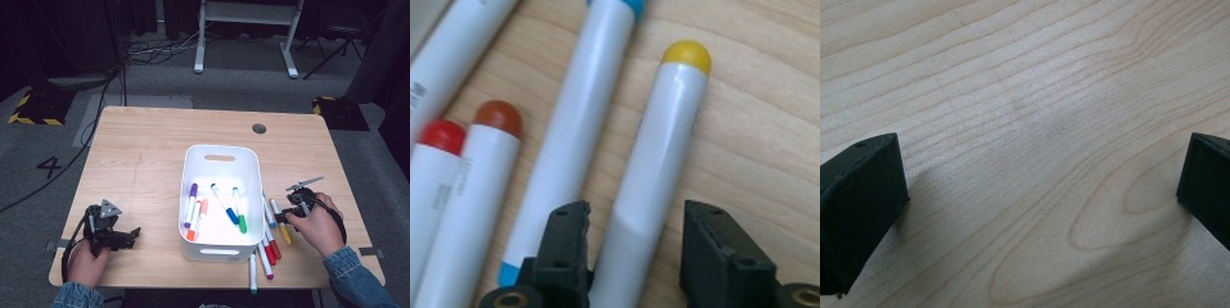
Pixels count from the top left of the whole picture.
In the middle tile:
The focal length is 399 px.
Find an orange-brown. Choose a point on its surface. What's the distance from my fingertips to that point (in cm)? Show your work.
Where the fingertips would meet: pixel (632, 228), depth ~ 11.2 cm
Orange-brown: pixel (475, 205), depth ~ 11.1 cm
Ahead = object depth - fingertip depth = 11.1 - 11.2 = -0.1 cm
Right of the fingertips ~ -4.4 cm
Down from the fingertips ~ -0.6 cm
Total distance = sqrt(ahead**2 + right**2 + down**2) = sqrt((-0.1)**2 + (-4.4)**2 + (-0.6)**2) = 4.4 cm
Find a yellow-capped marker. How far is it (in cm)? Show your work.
Location: (672, 123)
Edge pixels: (608, 227), (656, 243)
Apparent span = sqrt((656 - 608)**2 + (243 - 227)**2) = 51 px
Physical span ~ 1.4 cm
Distance = focal length * physical span / apparent span = 399 * 1.4 / 51 = 11.0 cm
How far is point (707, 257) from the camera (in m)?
0.078
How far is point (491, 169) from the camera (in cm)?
11.2
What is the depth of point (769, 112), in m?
0.119
